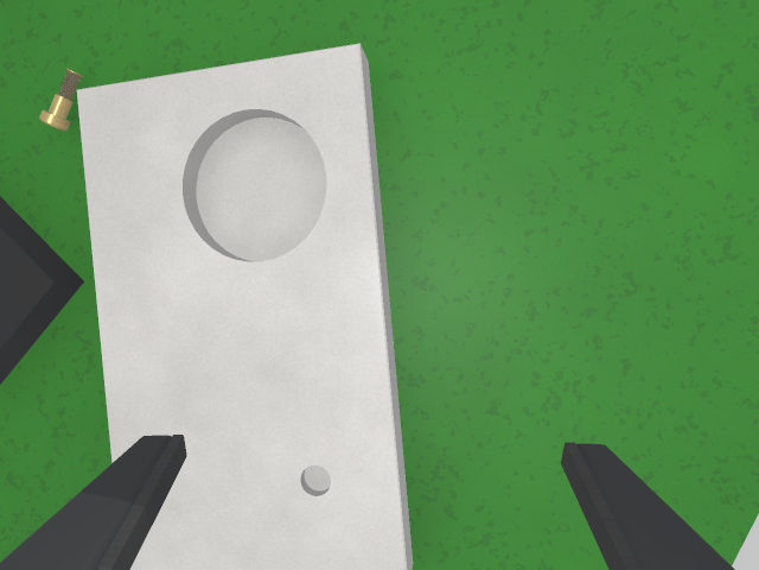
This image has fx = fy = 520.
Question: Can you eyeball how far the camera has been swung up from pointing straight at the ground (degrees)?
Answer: 9 degrees

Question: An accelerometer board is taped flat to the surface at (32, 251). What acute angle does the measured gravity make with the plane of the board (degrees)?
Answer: 1 degree

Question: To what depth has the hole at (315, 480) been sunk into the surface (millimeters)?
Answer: 4 mm

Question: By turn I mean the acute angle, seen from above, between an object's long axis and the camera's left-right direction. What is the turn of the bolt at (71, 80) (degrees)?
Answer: 63 degrees

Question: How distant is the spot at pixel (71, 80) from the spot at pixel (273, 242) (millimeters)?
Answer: 97 mm

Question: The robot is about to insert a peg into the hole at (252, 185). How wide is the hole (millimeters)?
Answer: 50 mm

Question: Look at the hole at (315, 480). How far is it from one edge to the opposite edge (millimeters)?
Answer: 10 mm

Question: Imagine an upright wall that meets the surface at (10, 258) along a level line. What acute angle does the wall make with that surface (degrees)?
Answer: 90 degrees

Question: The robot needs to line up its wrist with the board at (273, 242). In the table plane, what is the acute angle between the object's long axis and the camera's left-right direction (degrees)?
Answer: 85 degrees

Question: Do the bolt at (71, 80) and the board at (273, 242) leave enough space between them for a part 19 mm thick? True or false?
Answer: False

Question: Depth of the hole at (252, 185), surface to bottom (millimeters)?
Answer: 9 mm

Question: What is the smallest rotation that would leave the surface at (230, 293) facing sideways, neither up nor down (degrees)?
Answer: 90 degrees

